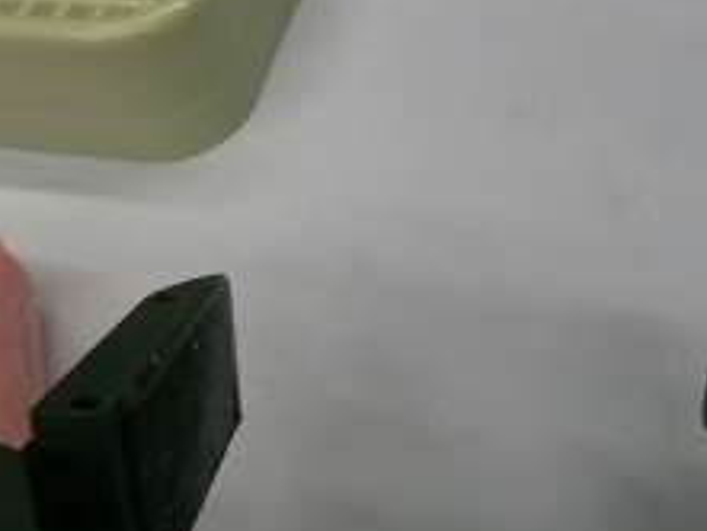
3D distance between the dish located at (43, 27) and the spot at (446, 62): 8.8 centimeters
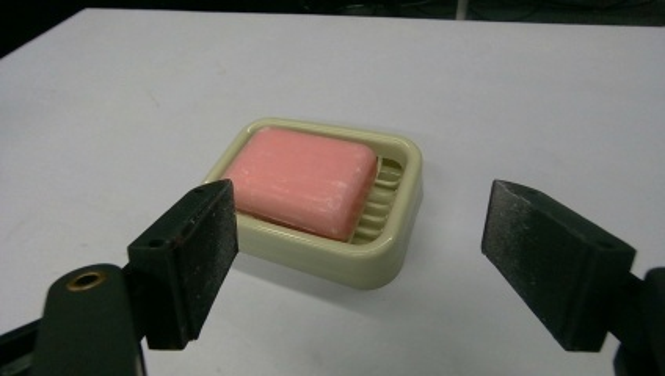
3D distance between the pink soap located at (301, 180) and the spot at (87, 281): 12.0 centimeters
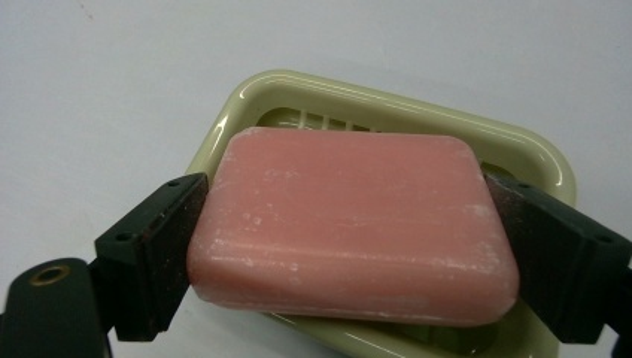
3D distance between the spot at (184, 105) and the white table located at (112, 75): 5.3 centimeters
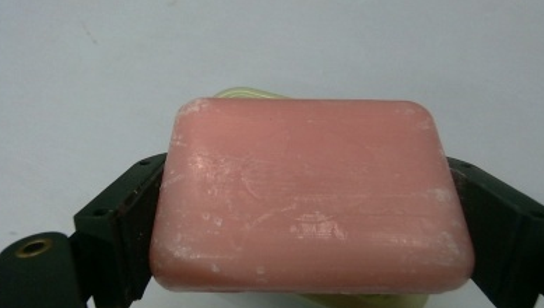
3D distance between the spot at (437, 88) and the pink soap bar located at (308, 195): 15.6 centimeters
